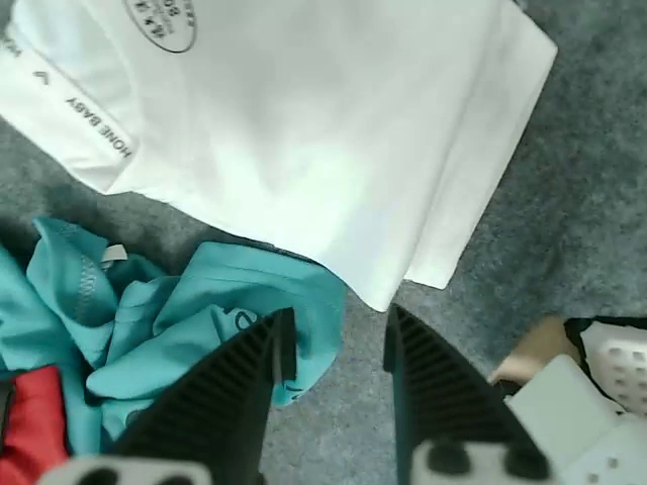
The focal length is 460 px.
how far between the spot at (x=104, y=319) and the spot at (x=131, y=431)
(A) 11.7cm
(B) 7.2cm
A
how far between the spot at (x=426, y=334) and the spot at (x=263, y=265)
(A) 35.3cm
(B) 20.0cm
(C) 6.4cm
(D) 11.3cm
D
how far between the spot at (x=441, y=218) and the spot at (x=495, y=142)
(A) 3.9cm
(B) 7.4cm
(C) 2.1cm
(D) 14.0cm
A
Out of the spot at (x=263, y=265) and the spot at (x=131, y=431), which is closer in?
(A) the spot at (x=131, y=431)
(B) the spot at (x=263, y=265)
A
Can you tell if the spot at (x=104, y=319) is more than 30cm away from the camera?
(A) No
(B) Yes
A
Less than 46cm from the camera: is that where the spot at (x=495, y=142) is?
(A) Yes
(B) No
A
What depth would a depth sensor at the camera report for the spot at (x=219, y=169)?
(A) 18.9cm
(B) 33.8cm
A
